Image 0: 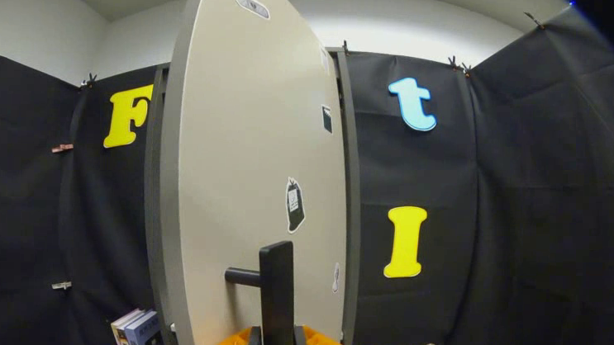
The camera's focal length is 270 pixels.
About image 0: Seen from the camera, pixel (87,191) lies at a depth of 85.6 centimetres.
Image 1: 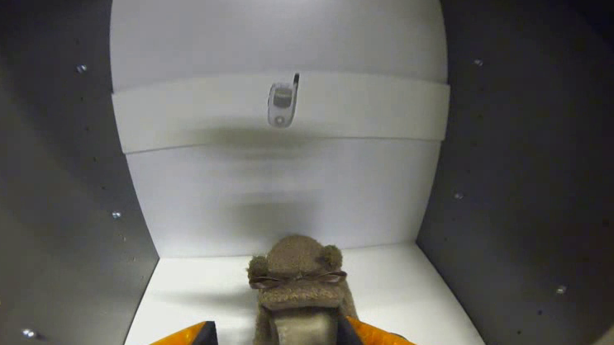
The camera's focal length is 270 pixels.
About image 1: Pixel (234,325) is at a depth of 20.4 centimetres.
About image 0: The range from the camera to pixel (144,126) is 89.8 centimetres.
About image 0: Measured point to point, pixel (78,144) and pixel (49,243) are 51.5 centimetres apart.
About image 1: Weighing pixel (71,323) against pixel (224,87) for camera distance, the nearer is pixel (71,323).
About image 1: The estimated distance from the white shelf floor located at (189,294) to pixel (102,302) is 10.2 centimetres.
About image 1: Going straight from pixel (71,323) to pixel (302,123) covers 27.6 centimetres.
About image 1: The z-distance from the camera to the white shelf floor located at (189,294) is 24.0 centimetres.
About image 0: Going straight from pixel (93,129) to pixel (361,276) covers 133.4 centimetres.
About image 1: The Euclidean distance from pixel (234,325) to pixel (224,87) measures 25.2 centimetres.
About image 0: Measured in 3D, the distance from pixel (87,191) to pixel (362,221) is 113.3 centimetres.
